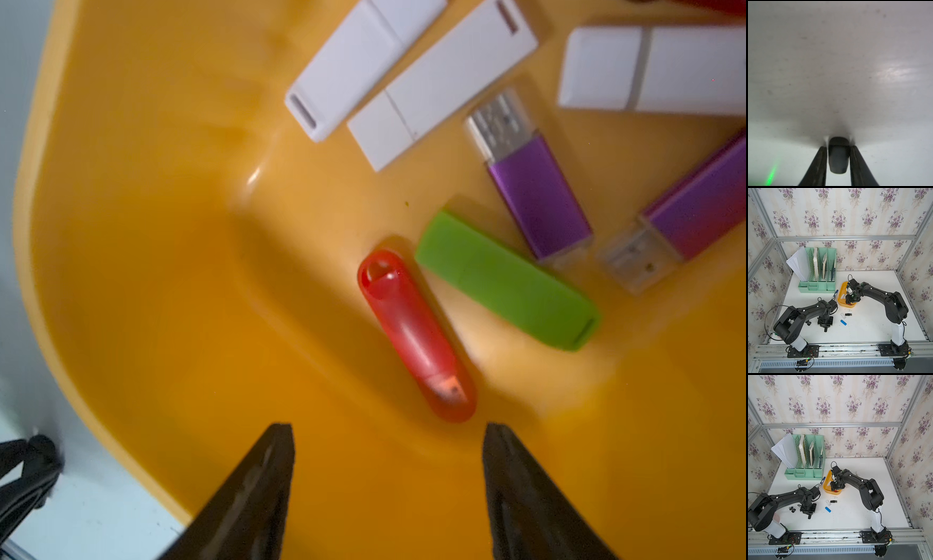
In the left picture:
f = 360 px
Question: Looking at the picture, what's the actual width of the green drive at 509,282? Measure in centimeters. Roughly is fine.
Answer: Looks like 2 centimeters.

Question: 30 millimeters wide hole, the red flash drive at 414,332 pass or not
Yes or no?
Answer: Yes.

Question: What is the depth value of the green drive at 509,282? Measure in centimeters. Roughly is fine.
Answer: Roughly 11 centimeters.

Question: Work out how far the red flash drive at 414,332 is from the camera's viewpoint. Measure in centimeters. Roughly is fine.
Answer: 12 centimeters.

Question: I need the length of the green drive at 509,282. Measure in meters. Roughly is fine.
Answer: 0.06 meters or so.

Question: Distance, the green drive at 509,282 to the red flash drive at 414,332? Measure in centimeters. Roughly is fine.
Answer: That's roughly 4 centimeters.

